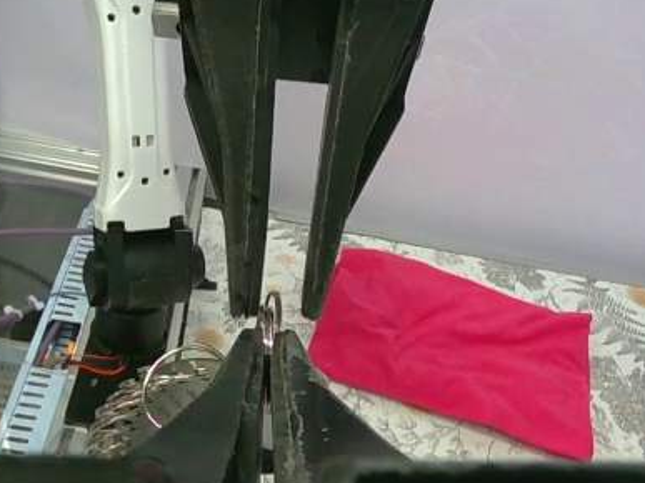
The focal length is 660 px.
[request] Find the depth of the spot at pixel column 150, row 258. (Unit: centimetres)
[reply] 49 centimetres
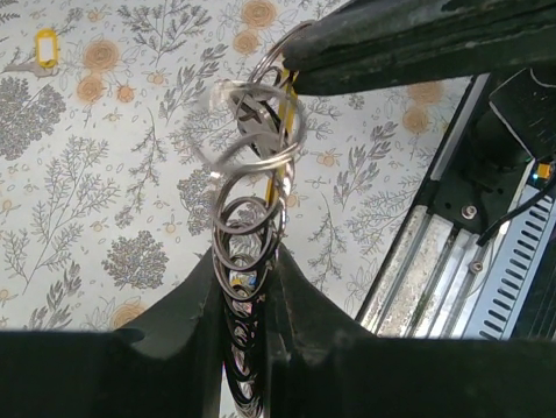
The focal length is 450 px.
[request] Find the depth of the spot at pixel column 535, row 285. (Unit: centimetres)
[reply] 45 centimetres
